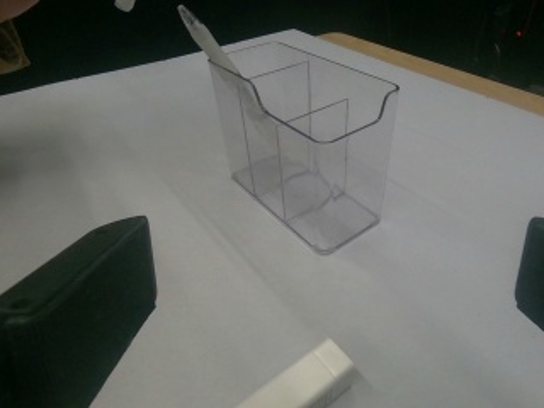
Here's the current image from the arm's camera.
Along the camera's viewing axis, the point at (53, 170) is fourteen inches out.
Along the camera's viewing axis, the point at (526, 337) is seven inches out.
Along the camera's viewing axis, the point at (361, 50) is twenty-five inches out.
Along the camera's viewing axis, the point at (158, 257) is ten inches out.
